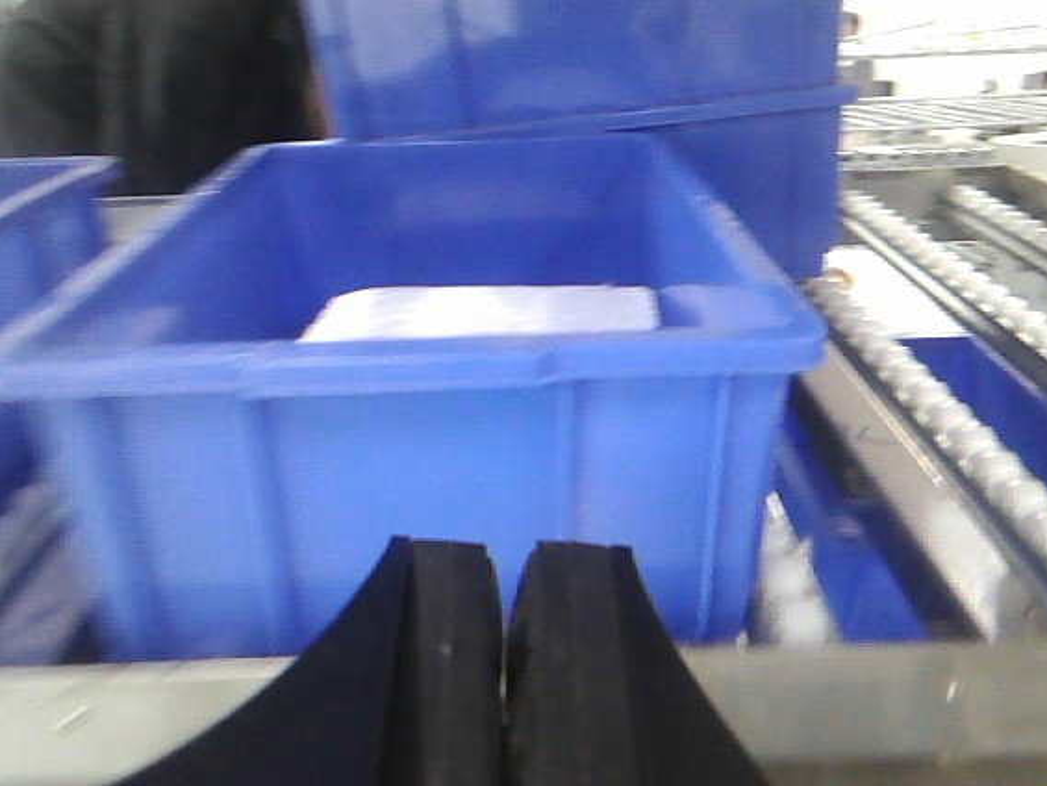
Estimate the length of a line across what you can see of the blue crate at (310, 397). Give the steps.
Real size ≈ 31.5 cm
Opposite edges: (33, 407), (787, 381)
Size in pixels = √((787 - 33)² + (407 - 381)²) = 754 px
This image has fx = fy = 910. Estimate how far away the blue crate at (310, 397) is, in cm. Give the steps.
Distance from the camera = focal length · real size / size in pixels = 910 · 31.5 / 754 = 38.0 cm
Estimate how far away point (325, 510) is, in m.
0.419
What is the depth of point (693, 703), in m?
0.091
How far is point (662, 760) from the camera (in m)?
0.081
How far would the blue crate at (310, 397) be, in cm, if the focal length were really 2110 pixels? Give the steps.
Distance from the camera = focal length · real size / size in pixels = 2110 · 31.5 / 754 = 88.1 cm
